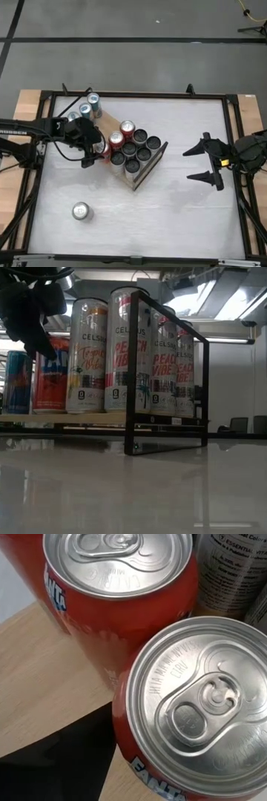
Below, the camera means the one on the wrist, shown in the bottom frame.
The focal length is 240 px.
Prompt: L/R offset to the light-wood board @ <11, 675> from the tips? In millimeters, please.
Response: Close to 134 millimeters to the left.

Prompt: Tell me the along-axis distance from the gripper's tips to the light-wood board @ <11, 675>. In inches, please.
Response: About 3.0 inches along the axis.

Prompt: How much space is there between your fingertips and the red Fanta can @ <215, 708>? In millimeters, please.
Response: I estimate 40 millimeters.

